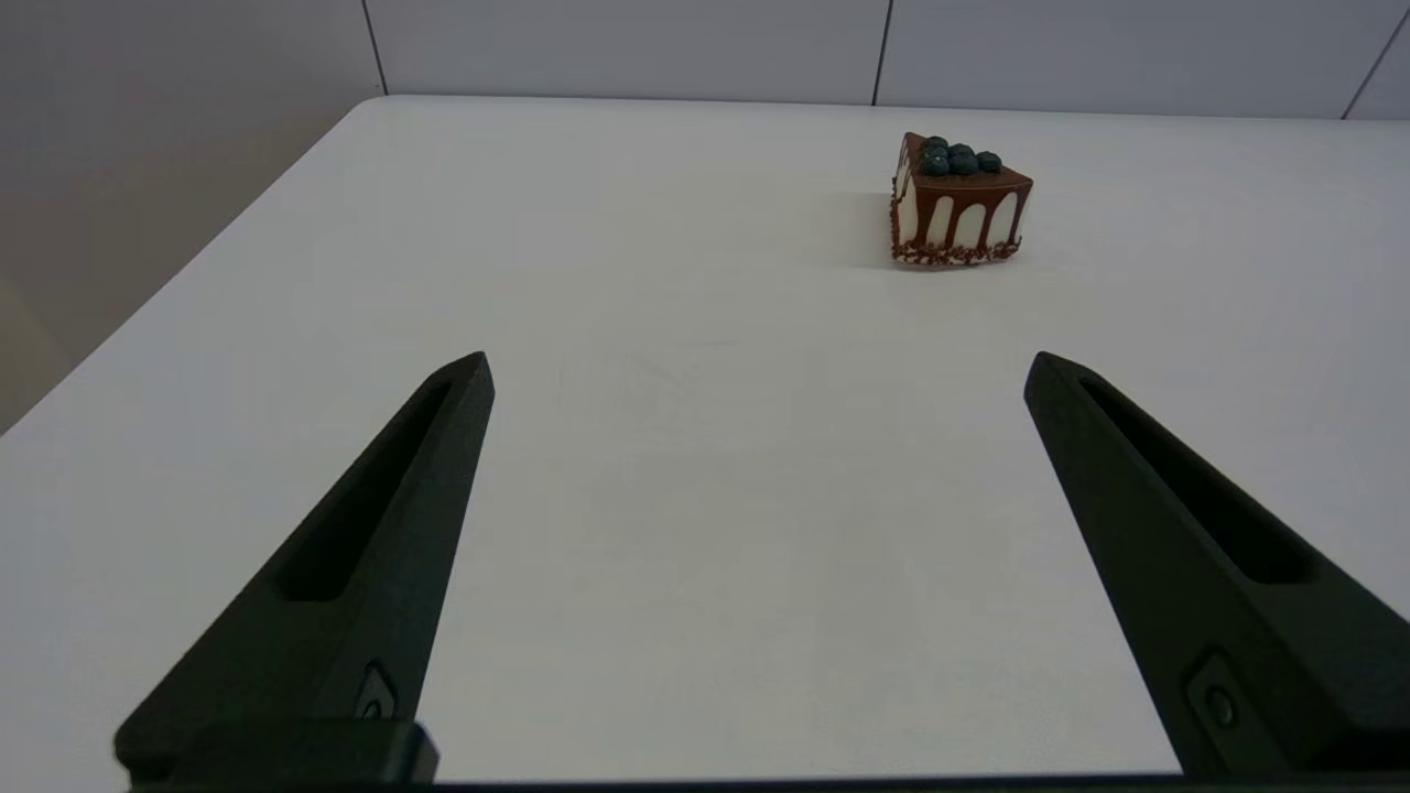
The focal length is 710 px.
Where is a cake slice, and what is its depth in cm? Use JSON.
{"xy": [956, 191], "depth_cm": 36.2}
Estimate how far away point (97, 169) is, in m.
0.596
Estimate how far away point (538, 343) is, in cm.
32.6
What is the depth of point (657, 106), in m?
0.572
